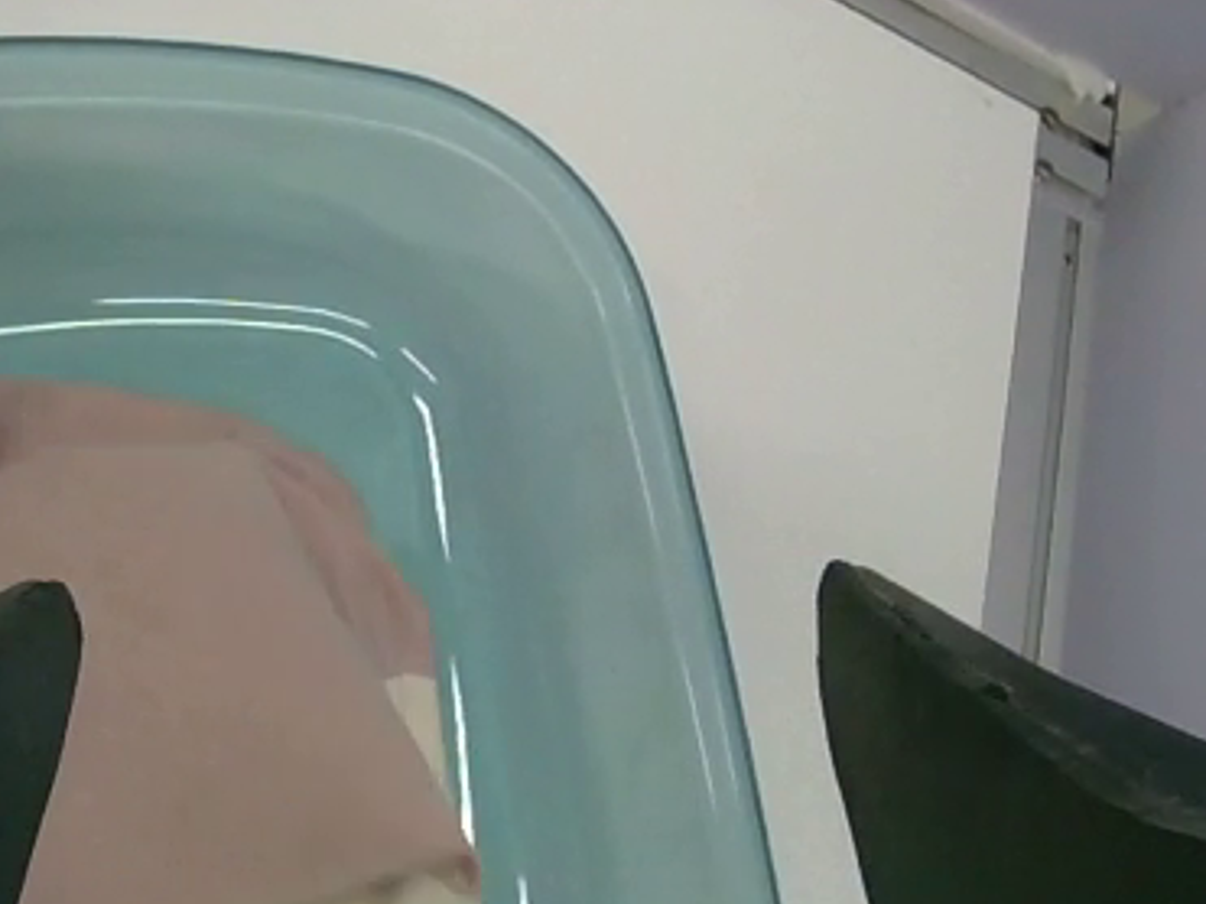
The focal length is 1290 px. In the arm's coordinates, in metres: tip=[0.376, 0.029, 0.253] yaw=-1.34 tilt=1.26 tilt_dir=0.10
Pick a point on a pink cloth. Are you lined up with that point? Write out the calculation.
Pink cloth: at (245, 782)
Spot straight below the gripper: (203, 760)
Error right in the picture ≈ 0.009 m
Error up in the picture ≈ -0.005 m
Picture right, in the arm's axes = (cos(yaw), sin(yaw)) = (cos(-1.34), sin(-1.34)) = (0.229, -0.973)
Picture up, in the arm's axes = (-sin(yaw), cos(yaw)) = (0.973, 0.229)
Move = error right × picture right + error up × picture up = 0.009 × (0.229, -0.973) + (-0.005) × (0.973, 0.229) = (-0.003, -0.010) m
New position = tip + move = (0.376, 0.029) + (-0.003, -0.010) = (0.373, 0.019) m
Distance to move = √((-0.003)² + (-0.010)²) = 0.010 m
Lined up (within 0.02 m)? 0.010 < 0.02, so yes
